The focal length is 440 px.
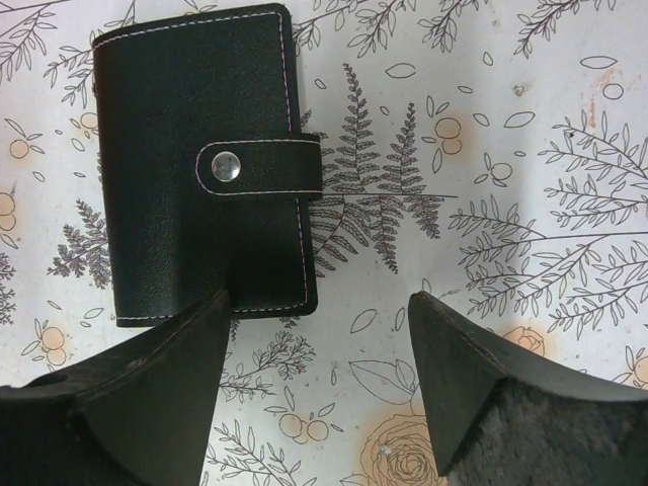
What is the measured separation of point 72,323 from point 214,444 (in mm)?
76

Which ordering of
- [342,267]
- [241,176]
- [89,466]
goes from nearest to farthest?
[89,466] < [241,176] < [342,267]

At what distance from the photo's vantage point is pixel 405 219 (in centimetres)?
15.9

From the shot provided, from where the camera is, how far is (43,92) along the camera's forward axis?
176mm

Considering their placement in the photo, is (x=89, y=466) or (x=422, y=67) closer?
(x=89, y=466)

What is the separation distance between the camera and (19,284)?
18.0 centimetres

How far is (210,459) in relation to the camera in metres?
0.171

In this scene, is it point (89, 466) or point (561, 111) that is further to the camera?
point (561, 111)

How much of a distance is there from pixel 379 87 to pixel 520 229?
0.072 meters

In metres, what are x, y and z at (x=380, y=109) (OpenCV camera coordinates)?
(0.020, -0.048, 0.160)

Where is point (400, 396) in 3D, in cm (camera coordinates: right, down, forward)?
(2.8, 5.7, 16.1)

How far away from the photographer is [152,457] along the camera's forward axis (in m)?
0.082

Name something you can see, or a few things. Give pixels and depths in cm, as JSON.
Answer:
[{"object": "card holder", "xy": [201, 167], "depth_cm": 14.2}]

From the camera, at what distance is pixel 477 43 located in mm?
155

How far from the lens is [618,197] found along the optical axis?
0.493ft

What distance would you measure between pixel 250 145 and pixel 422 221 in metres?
0.066

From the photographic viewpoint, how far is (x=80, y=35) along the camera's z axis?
0.174m

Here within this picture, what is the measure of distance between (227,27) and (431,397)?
0.433 ft
